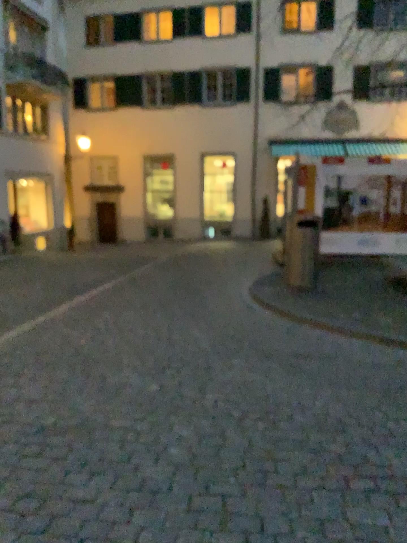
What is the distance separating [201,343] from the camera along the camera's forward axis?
15.2ft

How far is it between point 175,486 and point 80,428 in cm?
87

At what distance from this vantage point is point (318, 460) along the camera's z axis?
254cm

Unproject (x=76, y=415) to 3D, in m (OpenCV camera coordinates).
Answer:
(-0.84, 1.00, 3.08)

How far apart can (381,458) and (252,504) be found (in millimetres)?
867

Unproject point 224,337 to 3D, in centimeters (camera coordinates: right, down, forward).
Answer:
(23, 75, 481)

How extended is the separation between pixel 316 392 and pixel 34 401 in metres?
2.08

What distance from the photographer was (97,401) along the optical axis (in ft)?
10.8

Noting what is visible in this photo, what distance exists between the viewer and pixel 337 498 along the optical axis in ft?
7.28

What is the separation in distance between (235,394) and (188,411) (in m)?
0.45

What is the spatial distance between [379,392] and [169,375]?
64.7 inches

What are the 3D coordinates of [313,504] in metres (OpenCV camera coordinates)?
(0.52, 1.13, 2.17)

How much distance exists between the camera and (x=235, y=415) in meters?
3.10

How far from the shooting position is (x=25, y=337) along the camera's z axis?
492 cm

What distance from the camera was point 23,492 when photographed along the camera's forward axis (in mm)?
2268

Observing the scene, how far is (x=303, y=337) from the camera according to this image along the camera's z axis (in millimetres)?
4820

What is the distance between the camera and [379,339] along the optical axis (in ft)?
15.4
